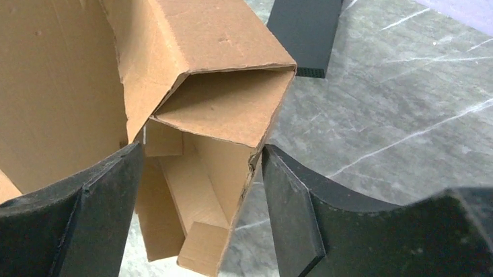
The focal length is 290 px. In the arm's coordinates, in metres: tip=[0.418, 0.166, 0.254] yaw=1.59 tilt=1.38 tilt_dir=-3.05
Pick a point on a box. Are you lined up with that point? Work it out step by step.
Box: pixel (76, 68)
Going straight down, the gripper lands at: (201, 150)
Error right in the picture ≈ -0.146 m
Error up in the picture ≈ 0.115 m
Picture right, in the arm's axes = (cos(yaw), sin(yaw)) = (cos(1.59), sin(1.59)) = (-0.019, 1.000)
Picture up, in the arm's axes = (-sin(yaw), cos(yaw)) = (-1.000, -0.019)
Move = error right × picture right + error up × picture up = -0.146 × (-0.019, 1.000) + 0.115 × (-1.000, -0.019) = (-0.112, -0.148) m
Target = tip + move = (0.418, 0.166) + (-0.112, -0.148) = (0.306, 0.018) m
Length of the move = √((-0.112)² + (-0.148)²) = 0.186 m
Lined up (within 0.02 m)? 0.186 ≥ 0.02, so no
